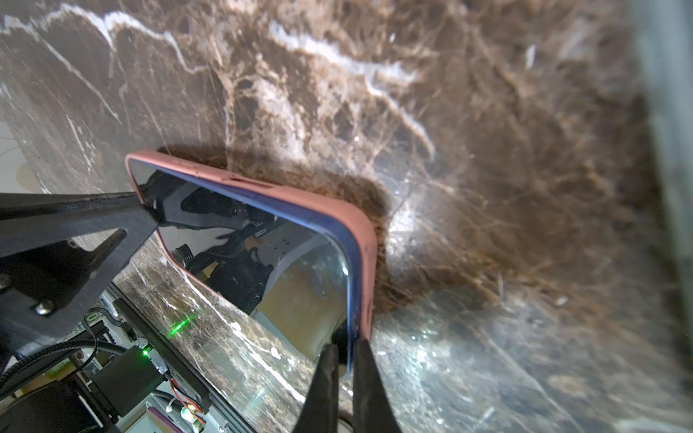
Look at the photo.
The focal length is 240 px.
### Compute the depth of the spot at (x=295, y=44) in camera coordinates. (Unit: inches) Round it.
3

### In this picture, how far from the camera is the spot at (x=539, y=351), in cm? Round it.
7

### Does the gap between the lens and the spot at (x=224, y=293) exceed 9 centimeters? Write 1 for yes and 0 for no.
1

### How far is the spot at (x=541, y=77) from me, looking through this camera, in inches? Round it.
2

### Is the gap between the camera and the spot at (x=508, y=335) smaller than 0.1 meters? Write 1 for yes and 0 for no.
1

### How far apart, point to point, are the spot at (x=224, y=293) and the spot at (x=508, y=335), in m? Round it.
0.14

